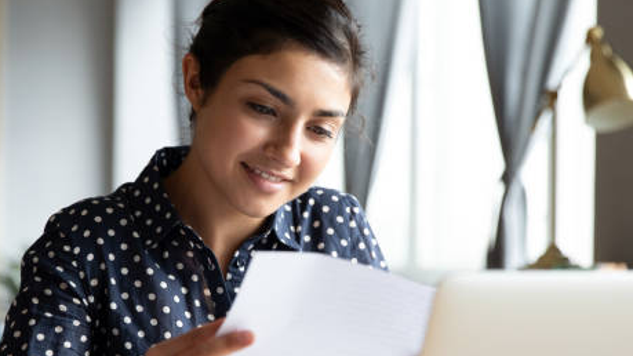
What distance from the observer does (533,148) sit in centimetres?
329

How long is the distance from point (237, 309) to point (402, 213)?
11.4 feet

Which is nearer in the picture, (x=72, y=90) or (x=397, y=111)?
(x=397, y=111)

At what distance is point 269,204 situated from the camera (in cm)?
123

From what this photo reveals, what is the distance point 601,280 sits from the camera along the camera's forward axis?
27.6 inches

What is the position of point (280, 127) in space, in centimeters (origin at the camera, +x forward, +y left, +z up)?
(118, 4, 6)

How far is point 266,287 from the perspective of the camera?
0.79 m

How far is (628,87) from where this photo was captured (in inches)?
83.9

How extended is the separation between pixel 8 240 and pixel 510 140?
410cm

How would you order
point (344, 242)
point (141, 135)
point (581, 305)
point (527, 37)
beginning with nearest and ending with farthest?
point (581, 305), point (344, 242), point (527, 37), point (141, 135)

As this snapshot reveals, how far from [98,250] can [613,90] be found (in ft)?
4.26

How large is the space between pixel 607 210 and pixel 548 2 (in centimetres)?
67

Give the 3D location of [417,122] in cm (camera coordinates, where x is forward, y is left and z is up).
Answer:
(411, -41, 23)

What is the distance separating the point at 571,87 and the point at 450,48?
30.5 inches

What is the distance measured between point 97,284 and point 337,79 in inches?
15.0

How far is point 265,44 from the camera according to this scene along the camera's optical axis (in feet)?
3.93

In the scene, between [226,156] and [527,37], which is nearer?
[226,156]

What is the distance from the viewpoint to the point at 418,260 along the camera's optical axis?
4189 mm

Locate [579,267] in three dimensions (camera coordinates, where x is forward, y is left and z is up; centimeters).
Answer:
(217, -56, -19)

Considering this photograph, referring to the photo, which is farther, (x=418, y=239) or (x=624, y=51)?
(x=418, y=239)

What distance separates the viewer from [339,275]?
79 centimetres

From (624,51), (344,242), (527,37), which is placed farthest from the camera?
(527,37)

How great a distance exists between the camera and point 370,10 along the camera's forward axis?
3.70 meters
